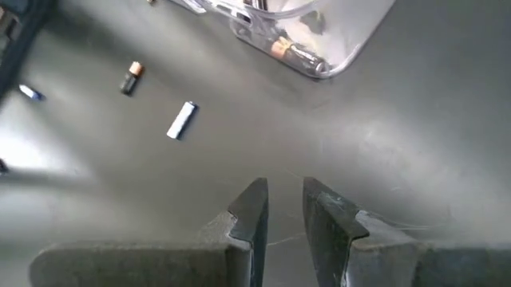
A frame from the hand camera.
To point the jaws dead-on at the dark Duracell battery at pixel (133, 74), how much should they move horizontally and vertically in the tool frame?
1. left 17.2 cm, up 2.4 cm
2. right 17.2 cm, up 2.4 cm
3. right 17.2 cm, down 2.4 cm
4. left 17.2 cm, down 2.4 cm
1.
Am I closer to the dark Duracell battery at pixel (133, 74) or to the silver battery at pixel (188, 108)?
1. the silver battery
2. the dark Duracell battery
1.
